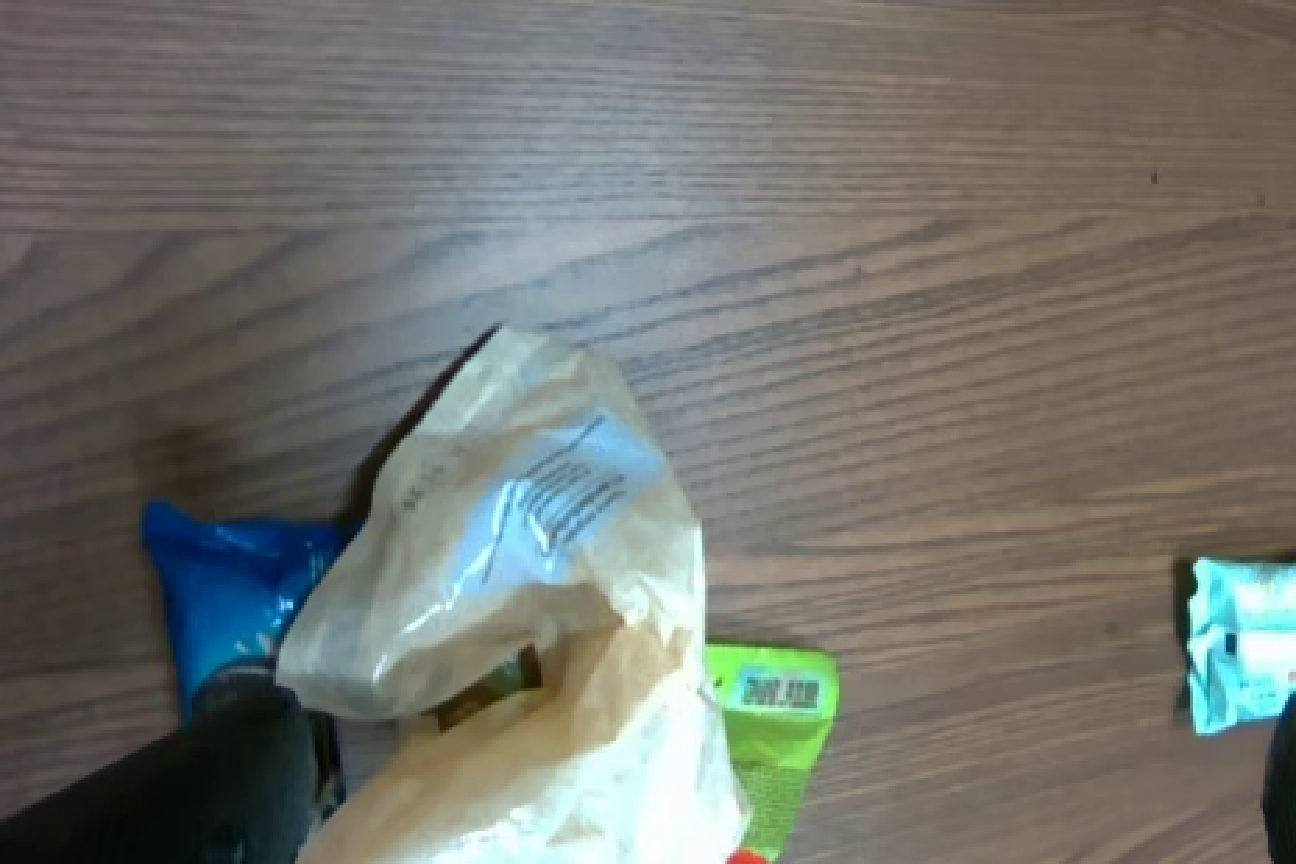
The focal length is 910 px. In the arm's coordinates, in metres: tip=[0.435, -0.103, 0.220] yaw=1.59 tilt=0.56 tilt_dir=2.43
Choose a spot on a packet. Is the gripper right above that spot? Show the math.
Packet: pixel (1294, 622)
Where the gripper would land: (541, 519)
Gap right in the picture ≈ 0.354 m
Gap up in the picture ≈ -0.074 m
Picture right, in the arm's axes = (cos(yaw), sin(yaw)) = (cos(1.59), sin(1.59)) = (-0.019, 1.000)
Picture up, in the arm's axes = (-sin(yaw), cos(yaw)) = (-1.000, -0.019)
Move = gap right · picture right + gap up · picture up = 0.354 · (-0.019, 1.000) + (-0.074) · (-1.000, -0.019) = (0.067, 0.355) m
Target = tip + move = (0.435, -0.103) + (0.067, 0.355) = (0.502, 0.252) m
Length of the move = √(0.067² + 0.355²) = 0.361 m
Lined up (within 0.02 m)? 0.361 ≥ 0.02, so no
